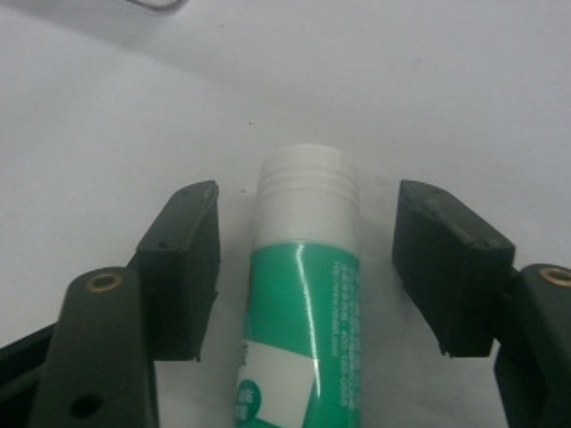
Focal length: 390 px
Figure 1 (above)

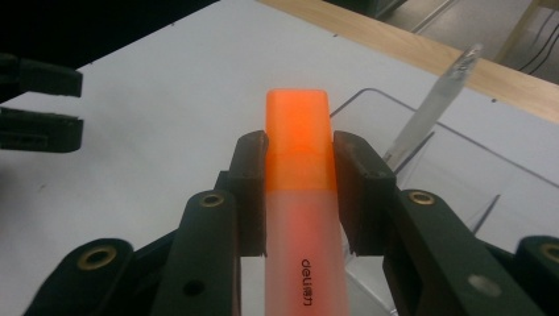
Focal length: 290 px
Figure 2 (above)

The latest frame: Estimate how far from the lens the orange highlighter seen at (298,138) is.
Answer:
9.2 cm
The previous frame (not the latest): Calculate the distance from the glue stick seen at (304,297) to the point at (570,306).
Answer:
4.3 cm
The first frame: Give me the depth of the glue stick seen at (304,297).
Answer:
7.7 cm
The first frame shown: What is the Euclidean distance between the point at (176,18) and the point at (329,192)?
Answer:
10.7 cm
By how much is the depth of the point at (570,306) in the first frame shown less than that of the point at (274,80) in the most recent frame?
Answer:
26.7 cm
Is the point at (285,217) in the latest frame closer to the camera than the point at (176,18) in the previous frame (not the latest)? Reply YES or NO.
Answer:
YES
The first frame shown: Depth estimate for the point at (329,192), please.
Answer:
8.8 cm
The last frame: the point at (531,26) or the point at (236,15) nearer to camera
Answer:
the point at (236,15)
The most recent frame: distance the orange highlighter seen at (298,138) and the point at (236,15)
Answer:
39.3 cm
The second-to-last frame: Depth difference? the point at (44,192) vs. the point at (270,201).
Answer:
2.4 cm
